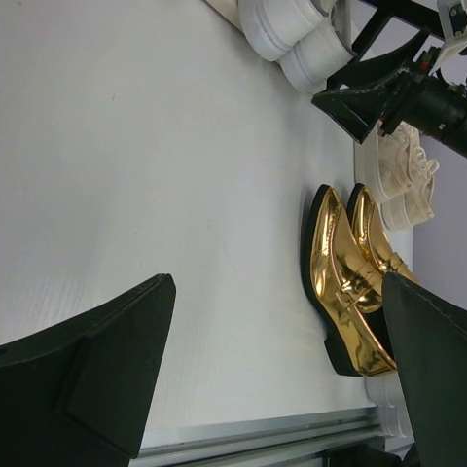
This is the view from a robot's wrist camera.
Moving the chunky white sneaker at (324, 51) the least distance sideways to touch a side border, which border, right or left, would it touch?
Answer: Right
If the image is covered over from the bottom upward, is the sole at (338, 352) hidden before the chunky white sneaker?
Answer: Yes
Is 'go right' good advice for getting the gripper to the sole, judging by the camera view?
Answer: Yes
